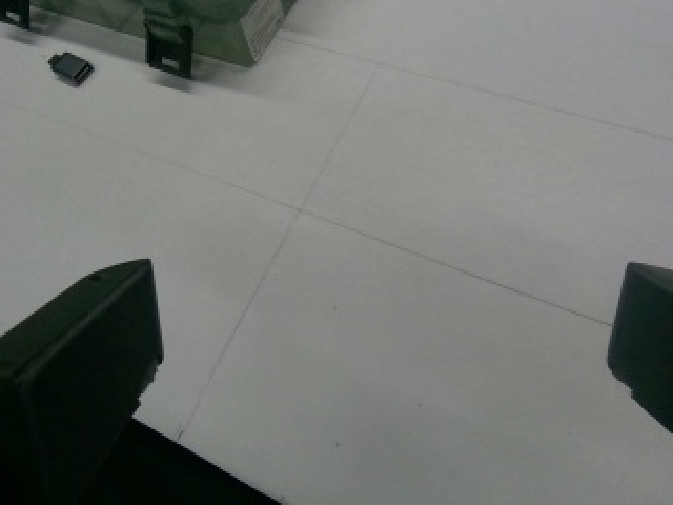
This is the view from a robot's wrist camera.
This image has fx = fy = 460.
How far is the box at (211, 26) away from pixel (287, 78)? They're about 4 centimeters apart.
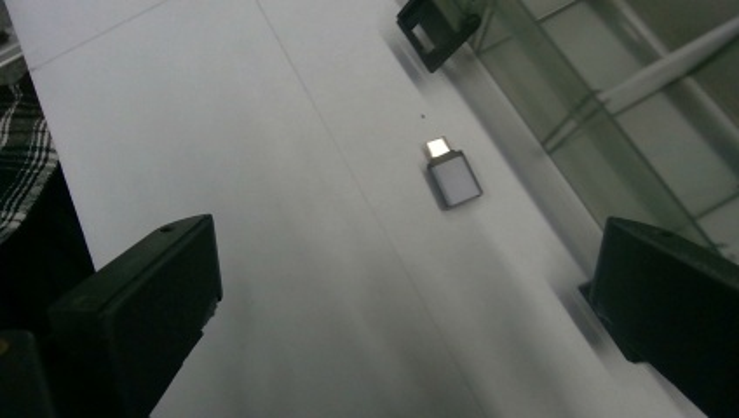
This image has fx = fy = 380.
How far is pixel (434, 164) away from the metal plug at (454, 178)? They're about 1 centimeter apart.
